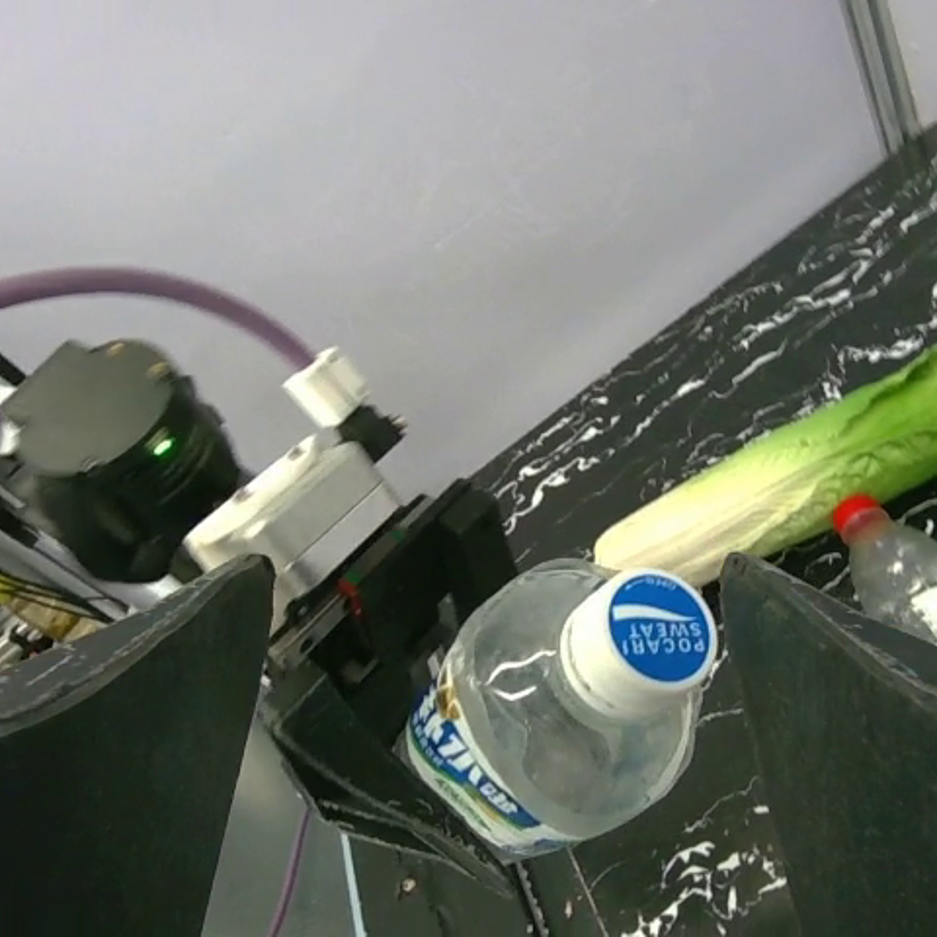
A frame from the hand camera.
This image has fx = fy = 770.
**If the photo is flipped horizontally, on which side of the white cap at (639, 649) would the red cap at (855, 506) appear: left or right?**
Left

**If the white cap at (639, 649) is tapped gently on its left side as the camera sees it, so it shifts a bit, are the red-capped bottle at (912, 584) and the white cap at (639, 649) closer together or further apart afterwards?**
Closer together

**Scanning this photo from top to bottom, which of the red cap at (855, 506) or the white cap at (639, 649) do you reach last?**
The white cap

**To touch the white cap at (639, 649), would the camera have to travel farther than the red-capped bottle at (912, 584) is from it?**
No

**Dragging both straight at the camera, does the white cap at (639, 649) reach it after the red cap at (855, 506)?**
No

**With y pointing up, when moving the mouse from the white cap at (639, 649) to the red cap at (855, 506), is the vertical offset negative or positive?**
Positive

